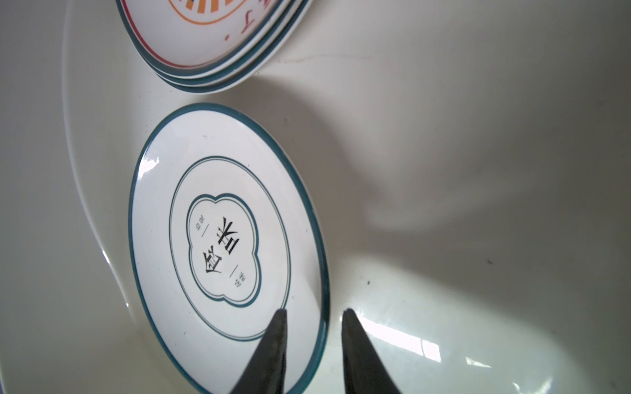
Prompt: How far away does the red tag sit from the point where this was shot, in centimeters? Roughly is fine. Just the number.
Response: Red tag not found

Prompt: Find a flower-outline plate. Give the pixel, then the depth in centimeters.
Response: x=222, y=239, 15 centimeters

